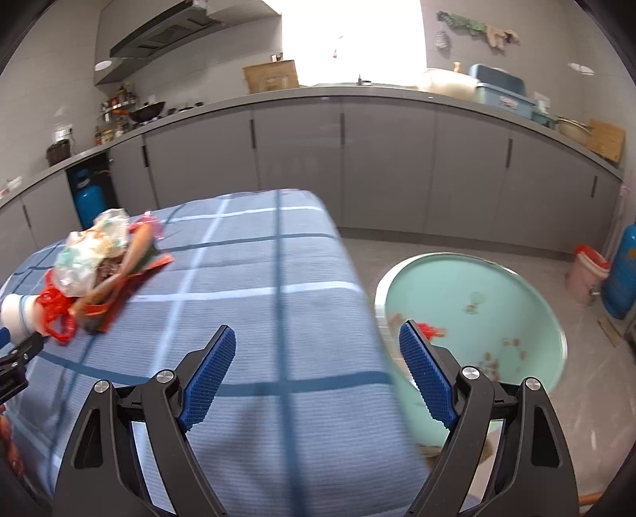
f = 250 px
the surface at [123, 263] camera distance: 22.3 cm.
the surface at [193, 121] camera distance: 106.3 cm.
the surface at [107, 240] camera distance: 21.5 cm.
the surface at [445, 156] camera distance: 94.1 cm.
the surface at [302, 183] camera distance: 117.1 cm.
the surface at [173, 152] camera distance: 118.3 cm.
